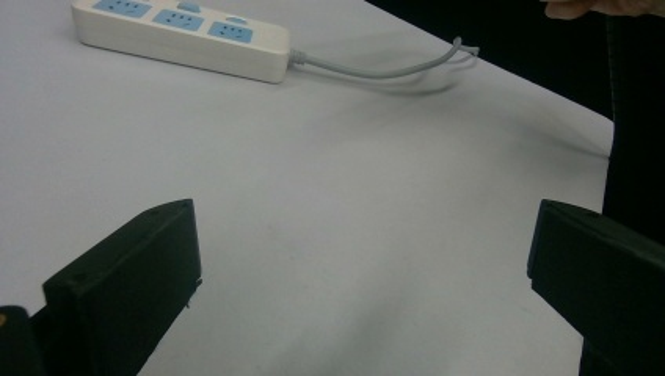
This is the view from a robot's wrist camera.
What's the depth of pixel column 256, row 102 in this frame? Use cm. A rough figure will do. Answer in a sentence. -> Looking through the camera, pixel column 256, row 102 is about 27 centimetres away.
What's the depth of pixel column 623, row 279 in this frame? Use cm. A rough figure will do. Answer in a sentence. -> Looking through the camera, pixel column 623, row 279 is about 6 centimetres away.
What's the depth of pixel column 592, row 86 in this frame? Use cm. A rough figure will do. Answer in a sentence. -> Looking through the camera, pixel column 592, row 86 is about 52 centimetres away.
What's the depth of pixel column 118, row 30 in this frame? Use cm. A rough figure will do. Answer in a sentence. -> Looking through the camera, pixel column 118, row 30 is about 26 centimetres away.
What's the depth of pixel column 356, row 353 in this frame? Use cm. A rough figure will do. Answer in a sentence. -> Looking through the camera, pixel column 356, row 353 is about 15 centimetres away.
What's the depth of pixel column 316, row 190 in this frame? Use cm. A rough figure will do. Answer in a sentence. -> Looking through the camera, pixel column 316, row 190 is about 22 centimetres away.
